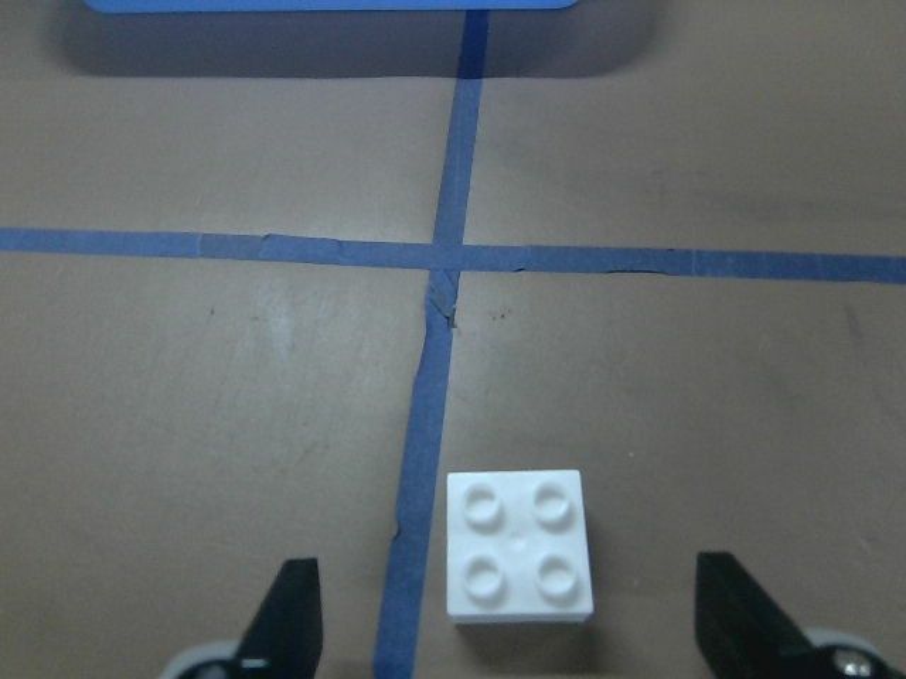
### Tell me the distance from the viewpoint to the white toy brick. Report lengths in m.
0.149 metres

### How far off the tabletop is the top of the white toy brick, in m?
0.023 metres

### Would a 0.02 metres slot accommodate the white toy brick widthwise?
No

